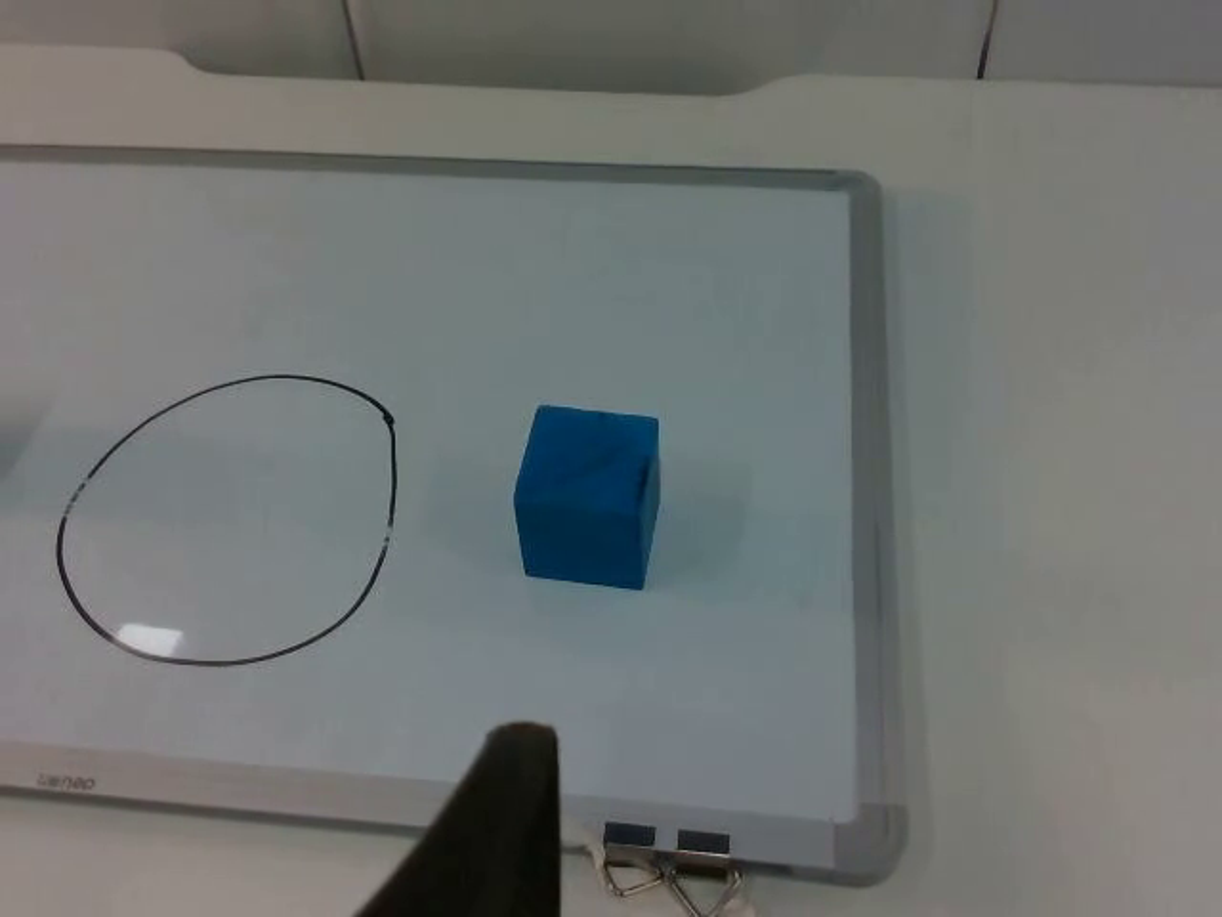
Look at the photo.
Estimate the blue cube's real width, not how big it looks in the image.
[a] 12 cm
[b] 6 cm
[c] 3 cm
b
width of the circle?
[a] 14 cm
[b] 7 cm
a
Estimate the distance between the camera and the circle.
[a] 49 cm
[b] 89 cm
a
